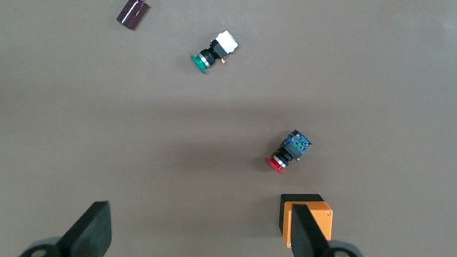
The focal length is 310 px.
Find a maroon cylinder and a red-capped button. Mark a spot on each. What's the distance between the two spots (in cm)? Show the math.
Maroon cylinder: at (135, 12), depth ~ 50.4 cm
Red-capped button: at (289, 152), depth ~ 54.4 cm
Offset across the image ~ 35.3 cm
Depth offset = 54.4 - 50.4 = 4.0 cm
Total distance = sqrt(offset across the image**2 + depth offset**2) = sqrt(35.3**2 + 4.0**2) = 35.5 cm
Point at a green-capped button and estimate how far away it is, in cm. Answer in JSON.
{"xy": [212, 52], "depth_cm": 51.7}
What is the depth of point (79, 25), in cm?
52.4
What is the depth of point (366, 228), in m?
0.598
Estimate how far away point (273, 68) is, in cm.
54.7
